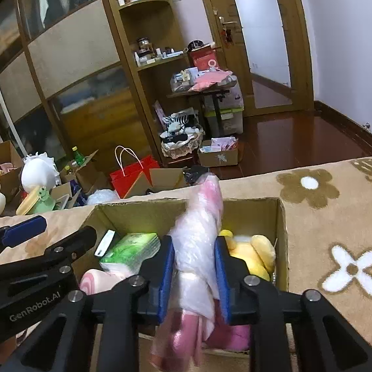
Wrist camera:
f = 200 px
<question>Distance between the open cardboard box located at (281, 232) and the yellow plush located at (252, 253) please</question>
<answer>approx. 3.3 centimeters</answer>
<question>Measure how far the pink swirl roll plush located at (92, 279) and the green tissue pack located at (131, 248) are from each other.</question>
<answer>approx. 7.5 centimeters</answer>
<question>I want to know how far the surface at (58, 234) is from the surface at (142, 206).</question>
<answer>approx. 31.3 centimeters</answer>
